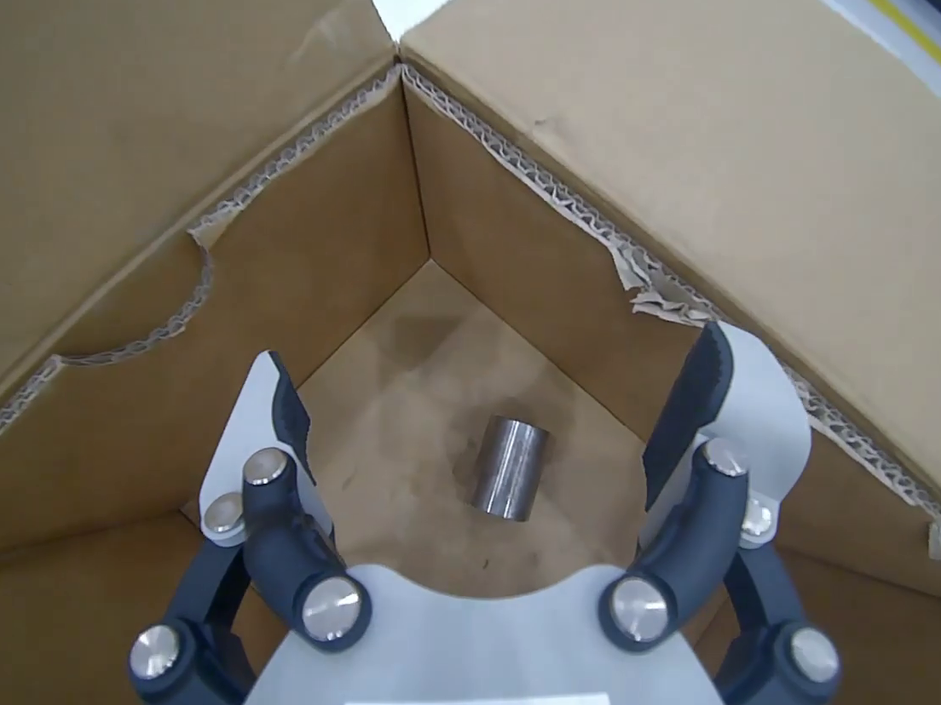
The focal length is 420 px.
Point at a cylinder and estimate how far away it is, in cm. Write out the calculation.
Pixel: (510, 465)
Endpoints: (497, 516), (520, 421)
Apparent span = √((520 - 497)² + (516 - 421)²) = 98 px
True span ≈ 5.0 cm
Depth = focal length · true span / apparent span = 420 · 5.0 / 98 = 21.4 cm
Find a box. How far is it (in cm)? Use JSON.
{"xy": [672, 114], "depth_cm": 13.6}
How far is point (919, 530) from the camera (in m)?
0.127
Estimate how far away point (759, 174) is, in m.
0.132
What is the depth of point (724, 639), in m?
0.232
